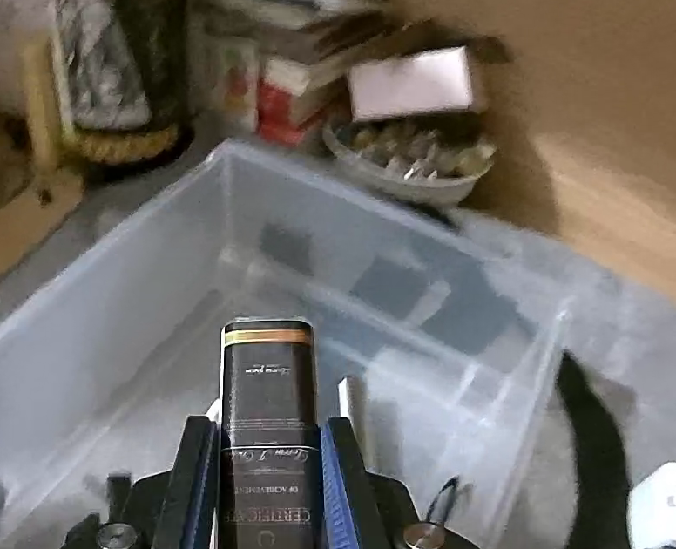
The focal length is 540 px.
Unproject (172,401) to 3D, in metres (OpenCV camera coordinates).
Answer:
(-0.070, 0.054, 0.218)

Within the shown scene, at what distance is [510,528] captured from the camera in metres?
0.197

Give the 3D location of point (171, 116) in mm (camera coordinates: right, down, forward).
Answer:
(-90, -89, 280)

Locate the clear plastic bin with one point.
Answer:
(67, 328)

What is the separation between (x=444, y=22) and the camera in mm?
335

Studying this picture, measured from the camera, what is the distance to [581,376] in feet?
0.852

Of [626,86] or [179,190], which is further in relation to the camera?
[626,86]

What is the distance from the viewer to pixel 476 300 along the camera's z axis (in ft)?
0.699

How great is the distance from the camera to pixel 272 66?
29.4cm

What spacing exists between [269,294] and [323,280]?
3.1 cm

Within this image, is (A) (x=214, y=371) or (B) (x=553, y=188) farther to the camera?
(B) (x=553, y=188)

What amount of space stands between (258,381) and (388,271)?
0.116 meters

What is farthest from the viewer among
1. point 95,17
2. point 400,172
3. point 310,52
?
point 400,172

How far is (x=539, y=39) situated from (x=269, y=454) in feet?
1.021

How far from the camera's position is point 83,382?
0.192 m

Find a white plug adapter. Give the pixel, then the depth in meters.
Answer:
[670, 504], 0.183 meters

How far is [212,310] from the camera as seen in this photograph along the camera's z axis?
0.257 metres

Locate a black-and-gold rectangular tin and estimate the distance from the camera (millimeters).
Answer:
[267,467], 111 millimeters

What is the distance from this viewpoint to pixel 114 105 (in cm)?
25.6

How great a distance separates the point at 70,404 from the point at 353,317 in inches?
5.26
